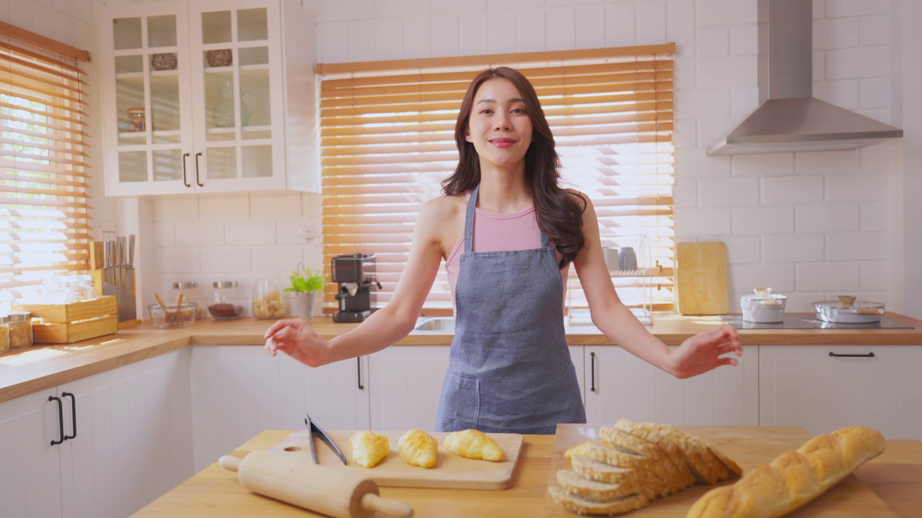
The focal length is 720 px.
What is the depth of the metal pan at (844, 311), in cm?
281.6
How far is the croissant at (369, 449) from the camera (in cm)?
126.5
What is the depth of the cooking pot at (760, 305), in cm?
290.0
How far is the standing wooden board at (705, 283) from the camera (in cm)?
325.0
